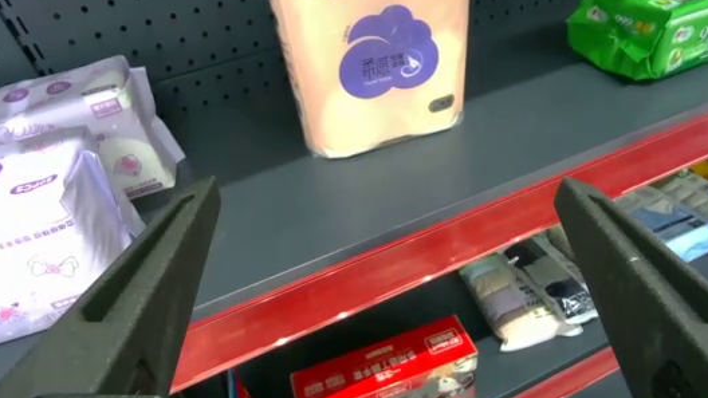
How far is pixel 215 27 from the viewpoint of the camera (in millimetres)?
495

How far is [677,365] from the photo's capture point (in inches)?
3.05

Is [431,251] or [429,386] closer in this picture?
[431,251]

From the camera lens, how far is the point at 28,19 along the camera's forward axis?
442 millimetres

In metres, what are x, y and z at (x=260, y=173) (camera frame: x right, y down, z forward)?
(-0.088, -0.025, 0.419)

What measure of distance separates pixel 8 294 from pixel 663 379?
34.8cm

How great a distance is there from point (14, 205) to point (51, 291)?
0.066 meters

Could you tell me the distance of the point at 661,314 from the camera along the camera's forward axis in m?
0.081

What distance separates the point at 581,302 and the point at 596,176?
378mm

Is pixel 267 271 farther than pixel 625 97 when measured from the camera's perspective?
No

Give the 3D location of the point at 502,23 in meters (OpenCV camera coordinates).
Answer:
(0.214, -0.253, 0.628)

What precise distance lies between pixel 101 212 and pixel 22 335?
112mm

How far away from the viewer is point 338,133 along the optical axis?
1.302ft

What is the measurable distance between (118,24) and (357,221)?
1.136 ft

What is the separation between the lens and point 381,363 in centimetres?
56.7

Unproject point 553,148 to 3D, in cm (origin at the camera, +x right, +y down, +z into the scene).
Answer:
(17.3, -4.4, 37.5)

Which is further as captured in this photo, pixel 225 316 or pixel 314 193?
pixel 314 193

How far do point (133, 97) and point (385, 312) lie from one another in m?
0.544

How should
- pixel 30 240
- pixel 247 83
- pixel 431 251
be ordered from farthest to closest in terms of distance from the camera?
pixel 247 83
pixel 431 251
pixel 30 240

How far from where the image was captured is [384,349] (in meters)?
0.583

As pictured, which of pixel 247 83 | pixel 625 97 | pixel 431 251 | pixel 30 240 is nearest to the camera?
pixel 30 240

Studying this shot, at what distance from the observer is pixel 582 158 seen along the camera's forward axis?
1.189ft

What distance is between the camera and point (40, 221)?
262 millimetres
